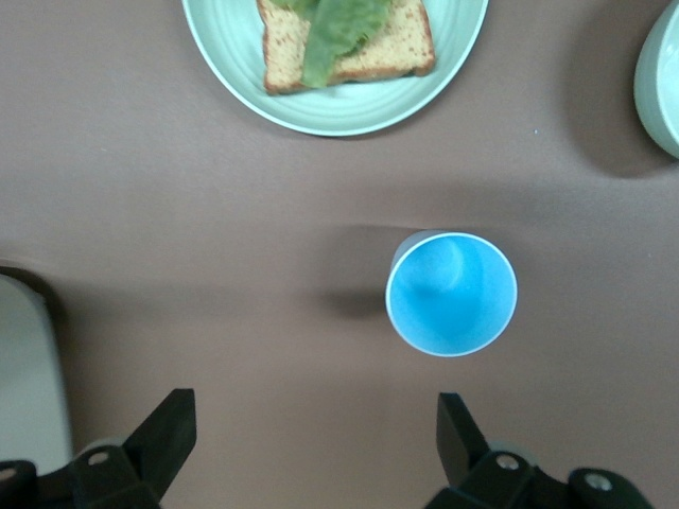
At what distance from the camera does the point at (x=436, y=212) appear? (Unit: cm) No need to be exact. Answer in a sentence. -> Along the camera's viewing axis, the point at (x=436, y=212) is 32 centimeters out.
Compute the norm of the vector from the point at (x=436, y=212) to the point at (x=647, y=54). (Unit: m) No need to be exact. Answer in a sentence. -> The vector from the point at (x=436, y=212) to the point at (x=647, y=54) has a length of 0.16 meters.
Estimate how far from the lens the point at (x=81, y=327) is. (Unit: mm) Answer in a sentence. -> The point at (x=81, y=327) has a depth from the camera of 340 millimeters.
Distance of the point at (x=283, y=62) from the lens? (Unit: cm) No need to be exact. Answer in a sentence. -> The range from the camera to the point at (x=283, y=62) is 27 centimeters.
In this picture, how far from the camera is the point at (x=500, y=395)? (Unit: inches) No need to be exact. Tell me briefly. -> The point at (x=500, y=395) is at a depth of 14 inches.
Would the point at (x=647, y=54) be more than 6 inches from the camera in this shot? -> Yep.
